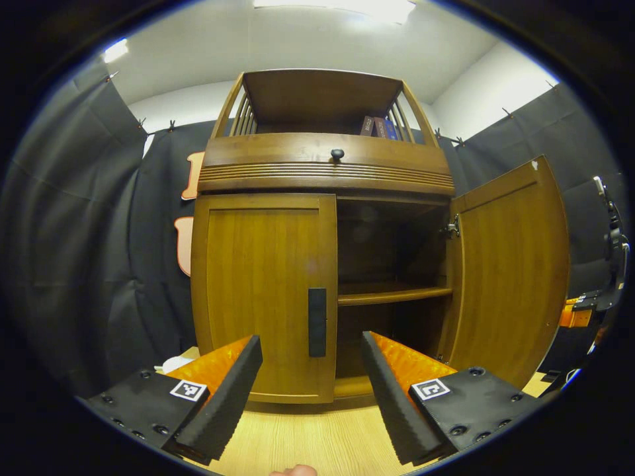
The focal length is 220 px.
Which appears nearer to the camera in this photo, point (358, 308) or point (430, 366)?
point (430, 366)

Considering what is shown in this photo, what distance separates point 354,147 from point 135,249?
1.056 m

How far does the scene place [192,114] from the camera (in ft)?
3.220

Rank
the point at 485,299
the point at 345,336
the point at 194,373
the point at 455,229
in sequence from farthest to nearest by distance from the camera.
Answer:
1. the point at 345,336
2. the point at 455,229
3. the point at 485,299
4. the point at 194,373

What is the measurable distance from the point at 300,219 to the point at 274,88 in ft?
2.299

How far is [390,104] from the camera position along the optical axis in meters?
0.691

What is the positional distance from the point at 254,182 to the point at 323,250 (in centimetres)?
19.7

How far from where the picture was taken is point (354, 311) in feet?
2.391

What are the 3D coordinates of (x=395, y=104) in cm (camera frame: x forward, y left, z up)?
(64.2, -31.7, 60.2)

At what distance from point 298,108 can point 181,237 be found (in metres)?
0.854

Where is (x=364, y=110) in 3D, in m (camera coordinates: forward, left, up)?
(0.762, -0.212, 0.644)

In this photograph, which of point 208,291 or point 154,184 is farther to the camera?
point 154,184

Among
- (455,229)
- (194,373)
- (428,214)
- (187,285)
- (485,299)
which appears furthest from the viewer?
(187,285)

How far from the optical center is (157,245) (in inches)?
32.88

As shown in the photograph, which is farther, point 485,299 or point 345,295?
point 345,295

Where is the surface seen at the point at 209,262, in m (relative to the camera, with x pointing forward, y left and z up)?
(0.362, 0.205, -0.053)

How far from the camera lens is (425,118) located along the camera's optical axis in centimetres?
47.4

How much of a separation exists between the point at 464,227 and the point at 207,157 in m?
0.577

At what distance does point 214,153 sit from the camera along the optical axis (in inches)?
15.46

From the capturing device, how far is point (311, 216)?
39.2 centimetres

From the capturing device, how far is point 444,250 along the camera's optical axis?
0.438m

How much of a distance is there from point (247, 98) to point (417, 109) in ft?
2.076

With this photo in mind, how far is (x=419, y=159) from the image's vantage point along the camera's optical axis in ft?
1.384
